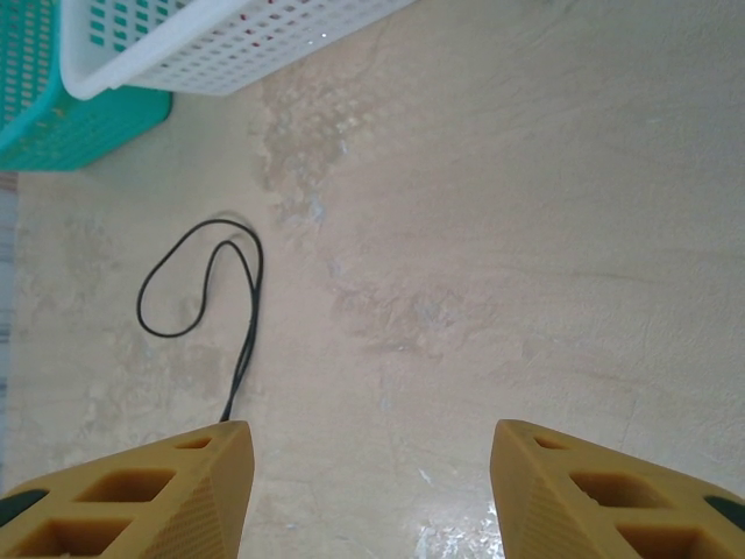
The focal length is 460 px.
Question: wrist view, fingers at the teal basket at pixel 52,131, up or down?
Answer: up

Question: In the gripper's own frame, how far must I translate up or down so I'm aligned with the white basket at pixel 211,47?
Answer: 0.072 m up

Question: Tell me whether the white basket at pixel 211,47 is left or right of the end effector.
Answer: left

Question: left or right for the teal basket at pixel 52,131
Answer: left

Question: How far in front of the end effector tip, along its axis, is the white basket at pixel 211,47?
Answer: roughly 0.229 m

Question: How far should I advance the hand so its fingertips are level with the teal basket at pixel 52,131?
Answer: roughly 0.318 m

